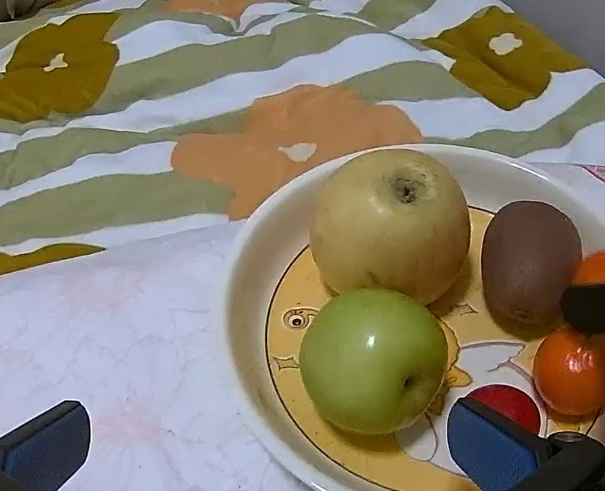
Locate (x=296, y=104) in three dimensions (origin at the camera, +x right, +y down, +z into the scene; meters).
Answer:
(-0.006, -0.180, 0.695)

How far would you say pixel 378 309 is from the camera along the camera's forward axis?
198 millimetres

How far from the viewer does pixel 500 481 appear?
0.360 ft

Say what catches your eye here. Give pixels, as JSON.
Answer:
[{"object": "red cherry tomato", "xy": [500, 403]}]

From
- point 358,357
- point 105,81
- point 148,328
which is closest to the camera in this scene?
point 358,357

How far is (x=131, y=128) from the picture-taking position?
2.313ft

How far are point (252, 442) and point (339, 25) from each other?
67.5 cm

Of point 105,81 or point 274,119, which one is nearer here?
point 274,119

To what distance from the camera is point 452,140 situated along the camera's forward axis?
633 mm

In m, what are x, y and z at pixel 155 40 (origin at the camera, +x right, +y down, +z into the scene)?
(-0.209, -0.302, 0.759)

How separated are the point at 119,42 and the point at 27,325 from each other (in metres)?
0.63

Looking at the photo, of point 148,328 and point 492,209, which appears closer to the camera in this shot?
point 148,328

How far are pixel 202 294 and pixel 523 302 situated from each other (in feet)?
0.51

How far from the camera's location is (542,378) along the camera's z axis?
0.21 meters

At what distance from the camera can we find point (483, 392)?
202mm

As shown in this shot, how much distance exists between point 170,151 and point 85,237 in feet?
0.49

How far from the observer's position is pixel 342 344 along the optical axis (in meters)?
0.20

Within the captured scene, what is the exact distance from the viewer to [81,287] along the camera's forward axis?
0.946 feet
